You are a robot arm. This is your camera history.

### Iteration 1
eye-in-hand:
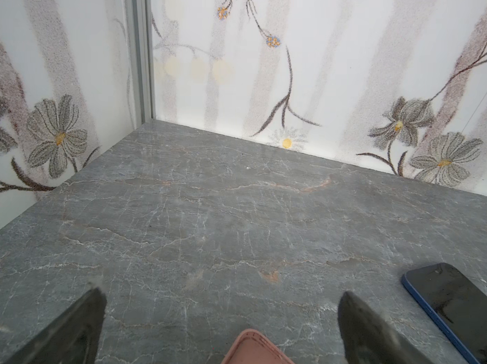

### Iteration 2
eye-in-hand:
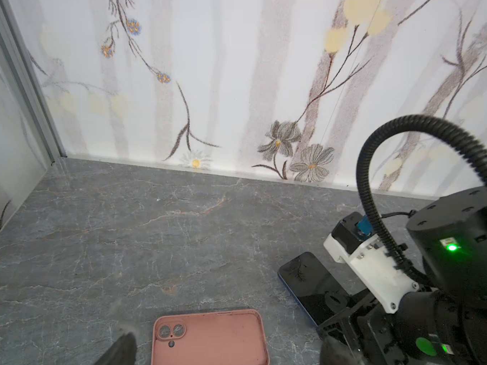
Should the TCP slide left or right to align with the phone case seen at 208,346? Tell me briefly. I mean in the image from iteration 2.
Confirmed: left.

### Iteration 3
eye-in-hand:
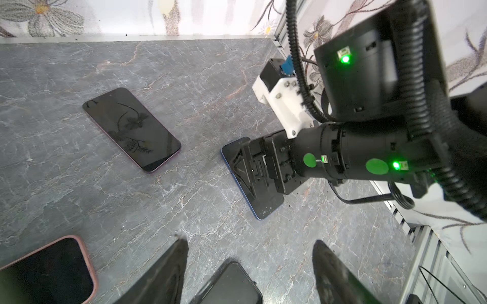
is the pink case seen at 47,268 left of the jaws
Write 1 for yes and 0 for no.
1
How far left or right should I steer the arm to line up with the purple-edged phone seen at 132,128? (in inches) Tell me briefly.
Estimate: 7 inches left.

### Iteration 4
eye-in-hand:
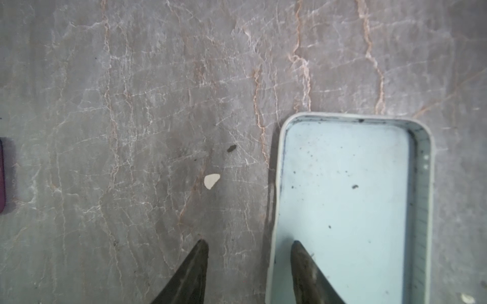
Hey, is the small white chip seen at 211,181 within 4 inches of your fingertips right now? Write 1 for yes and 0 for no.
1
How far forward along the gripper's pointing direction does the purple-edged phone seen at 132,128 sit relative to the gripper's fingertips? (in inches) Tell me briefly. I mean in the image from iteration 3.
8 inches.
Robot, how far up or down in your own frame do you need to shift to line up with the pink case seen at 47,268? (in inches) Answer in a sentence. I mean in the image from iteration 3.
Go 4 inches down.
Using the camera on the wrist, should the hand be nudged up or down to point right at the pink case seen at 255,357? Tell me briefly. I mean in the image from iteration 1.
In the picture, down.
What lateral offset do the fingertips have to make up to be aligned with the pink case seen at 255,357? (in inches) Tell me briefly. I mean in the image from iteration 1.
1 inch right, roughly.
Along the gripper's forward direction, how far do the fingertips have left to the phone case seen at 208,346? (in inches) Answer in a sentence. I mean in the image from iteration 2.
I'd say 6 inches.
